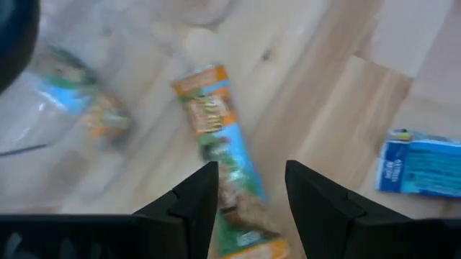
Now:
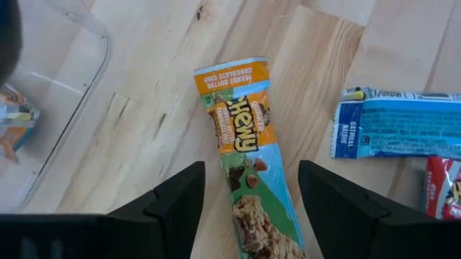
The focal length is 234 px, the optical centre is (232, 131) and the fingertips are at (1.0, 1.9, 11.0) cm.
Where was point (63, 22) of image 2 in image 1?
[158, 55]
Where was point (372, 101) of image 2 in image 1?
[418, 143]
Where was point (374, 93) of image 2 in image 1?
[420, 136]
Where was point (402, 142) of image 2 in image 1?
[446, 183]
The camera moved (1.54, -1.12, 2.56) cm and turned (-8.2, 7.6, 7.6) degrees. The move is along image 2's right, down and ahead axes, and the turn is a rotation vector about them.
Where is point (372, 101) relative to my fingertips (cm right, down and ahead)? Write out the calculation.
Match in image 1: (418, 143)
Lens distortion: small
With the camera's turn undone = (418, 143) rotated by (8.2, -7.6, -7.6) degrees = (371, 89)
Shift in y = 89 - 101 = -12 px
Pixels from centre = 89 - 131 = -42 px
Depth = (focal length * move down - pixels from centre * move ahead) / shift = (234 * (-1.12) - (-42) * 2.56) / (-12) = (-262.08 - (-107.52)) / (-12) = -154.56 / (-12) = 12.9 cm
Right of the camera ≈ 7.9 cm
Down from the camera ≈ -1.7 cm
From the fingertips = (right, down, depth) - fingertips = (7.9, -1.7, 12.9) - (1.0, 1.9, 11.0) = (6.9, -3.6, 1.9) cm
If I closed now, would that point be between the fingertips? no
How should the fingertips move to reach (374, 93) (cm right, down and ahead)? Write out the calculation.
Match in image 1: (420, 136)
Lens distortion: small
With the camera's turn undone = (420, 136) rotated by (8.2, -7.6, -7.6) degrees = (373, 82)
Shift in y = 82 - 93 = -11 px
Pixels from centre = 82 - 131 = -49 px
Depth = (focal length * move down - pixels from centre * move ahead) / shift = (234 * (-1.12) - (-49) * 2.56) / (-11) = (-262.08 - (-125.44)) / (-11) = -136.64 / (-11) = 12.4 cm
Right of the camera = (x - centre x) * depth / focal length = (374 - 232) * 12.4 / 234 = 7.5 cm
Down from the camera = (y - centre y) * depth / focal length = (93 - 131) * 12.4 / 234 = -2.0 cm
From the fingertips = (right, down, depth) - fingertips = (7.5, -2.0, 12.4) - (1.0, 1.9, 11.0) = (6.5, -3.9, 1.4) cm
If I closed now, would that point be between the fingertips? no
